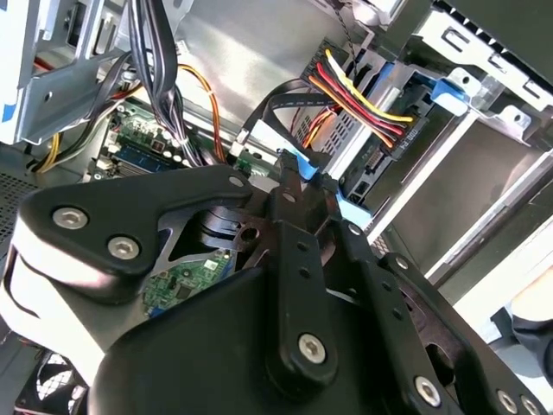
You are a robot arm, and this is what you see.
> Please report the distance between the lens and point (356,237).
The depth is 12.1 centimetres.
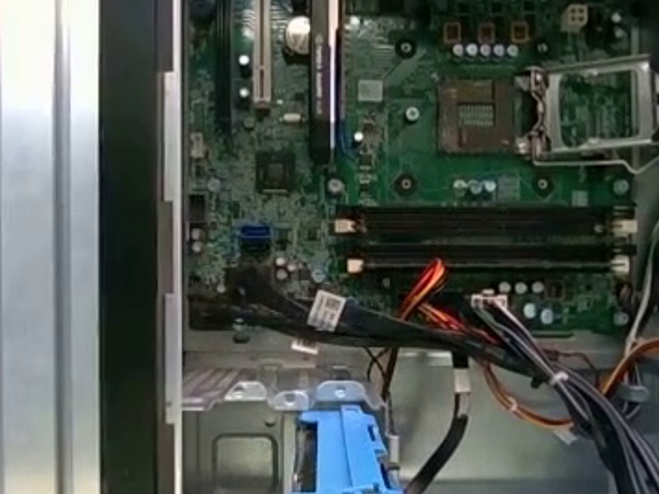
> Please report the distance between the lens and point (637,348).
The depth is 38.6 centimetres.
